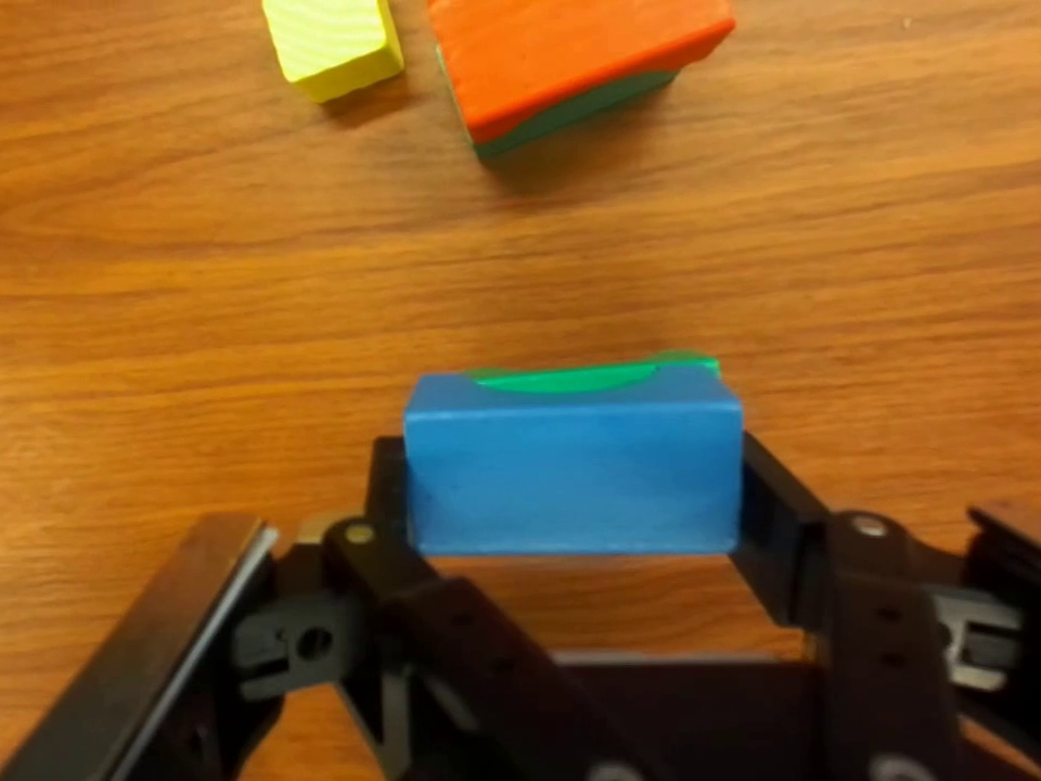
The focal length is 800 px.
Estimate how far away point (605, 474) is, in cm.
14.9
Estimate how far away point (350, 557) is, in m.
0.114
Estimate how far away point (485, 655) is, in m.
0.087
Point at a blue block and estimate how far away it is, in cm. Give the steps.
Position in the image: (574, 483)
Opposite edges: (406, 457), (742, 455)
Size in the image = sqrt((742 - 406)^2 + (457 - 455)^2) = 336 px
Actual size: about 6.2 cm
Distance from the camera = focal length * actual size / size in the image = 800 * 6.2 / 336 = 14.8 cm
